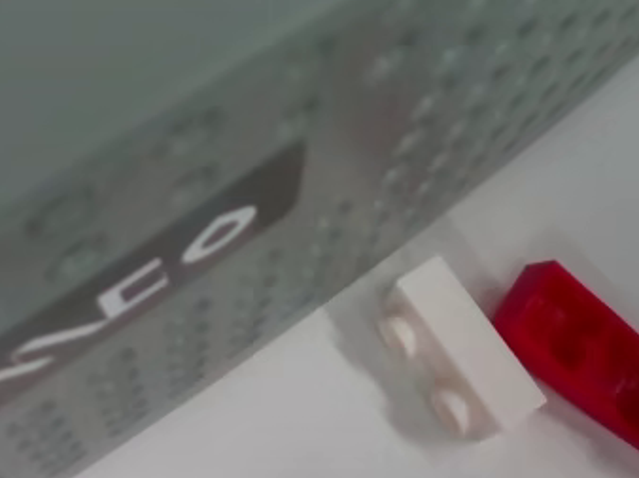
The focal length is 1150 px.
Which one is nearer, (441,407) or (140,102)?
(140,102)

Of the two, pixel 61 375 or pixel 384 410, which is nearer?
pixel 61 375

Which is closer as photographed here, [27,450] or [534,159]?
[27,450]

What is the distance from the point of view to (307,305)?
18.2 centimetres

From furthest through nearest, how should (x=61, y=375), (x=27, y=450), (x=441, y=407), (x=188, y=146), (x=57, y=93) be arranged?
(x=441, y=407) > (x=27, y=450) > (x=61, y=375) > (x=188, y=146) > (x=57, y=93)

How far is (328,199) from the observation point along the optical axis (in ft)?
0.405

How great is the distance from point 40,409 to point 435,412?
9.9cm

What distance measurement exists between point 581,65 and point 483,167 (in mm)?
27

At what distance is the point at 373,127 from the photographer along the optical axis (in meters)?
0.109

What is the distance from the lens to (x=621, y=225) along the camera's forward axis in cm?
21.9

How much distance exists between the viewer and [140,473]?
0.196 m

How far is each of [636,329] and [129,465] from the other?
0.094 m

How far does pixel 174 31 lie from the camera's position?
5.3cm

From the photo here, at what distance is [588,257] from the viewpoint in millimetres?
217

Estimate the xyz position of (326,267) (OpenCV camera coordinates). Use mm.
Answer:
(1, 4, 164)

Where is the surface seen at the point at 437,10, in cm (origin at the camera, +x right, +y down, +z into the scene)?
(0.9, -1.8, 9.0)

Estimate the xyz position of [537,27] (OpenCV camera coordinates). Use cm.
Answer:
(2.3, -2.2, 12.2)

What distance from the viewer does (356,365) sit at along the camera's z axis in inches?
8.09

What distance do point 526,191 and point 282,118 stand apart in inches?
5.44

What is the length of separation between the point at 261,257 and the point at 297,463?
8.1 centimetres

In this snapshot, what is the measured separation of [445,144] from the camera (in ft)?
0.467

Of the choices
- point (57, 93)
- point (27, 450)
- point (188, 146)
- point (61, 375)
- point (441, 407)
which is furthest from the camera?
point (441, 407)

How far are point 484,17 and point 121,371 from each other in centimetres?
5.6
